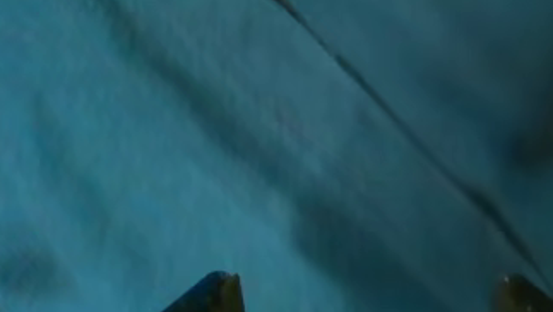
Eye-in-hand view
i need the depth for pixel (322,66)
Reply in plain English. -> I'd estimate 136 mm.
i need the depth for pixel (0,98)
Reply in plain English. -> I'd estimate 182 mm.
i need the depth for pixel (523,114)
Reply in plain English. -> I'd estimate 119 mm.
i need the depth for pixel (187,62)
Reply in plain English. -> I'd estimate 149 mm.
i need the depth for pixel (23,54)
Reply in plain English. -> I'd estimate 172 mm.
i need the depth for pixel (531,9)
Reply in plain English. -> I'd estimate 110 mm.
Is distance camera to pixel (62,43) smaller than 70 mm? Answer yes or no. -> no
Calculate the distance from pixel (322,66) to pixel (531,9). Reply in plain English. -> approx 51 mm
